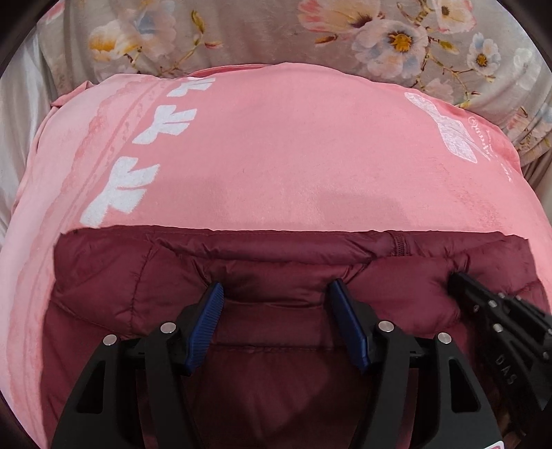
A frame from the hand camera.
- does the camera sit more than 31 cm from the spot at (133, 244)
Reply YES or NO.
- NO
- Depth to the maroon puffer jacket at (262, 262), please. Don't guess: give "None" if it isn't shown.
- 12.2 cm
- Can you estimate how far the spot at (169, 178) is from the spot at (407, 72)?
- 62.7 cm
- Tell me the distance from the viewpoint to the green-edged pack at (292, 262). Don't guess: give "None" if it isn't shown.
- None
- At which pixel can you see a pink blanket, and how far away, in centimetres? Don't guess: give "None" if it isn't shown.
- (276, 155), 24.5 cm
